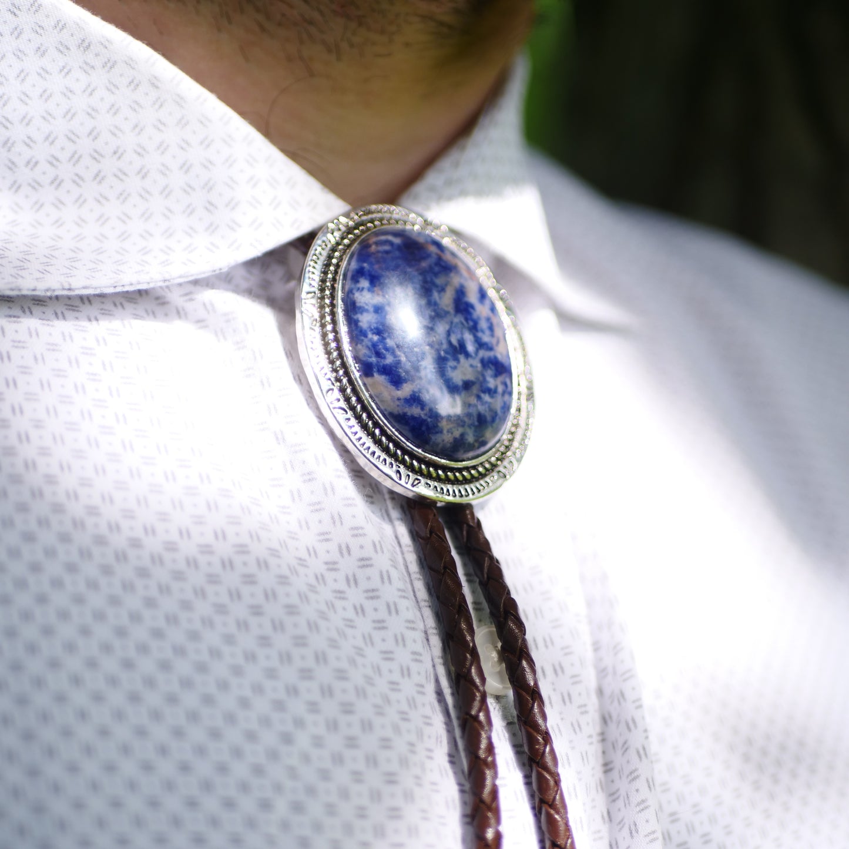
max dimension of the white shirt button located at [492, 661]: 0.4 inches.
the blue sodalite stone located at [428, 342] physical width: 1.0 inches.
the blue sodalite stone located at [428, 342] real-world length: 1.6 inches.
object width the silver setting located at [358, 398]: 1.3 inches.
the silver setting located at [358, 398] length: 1.9 inches.
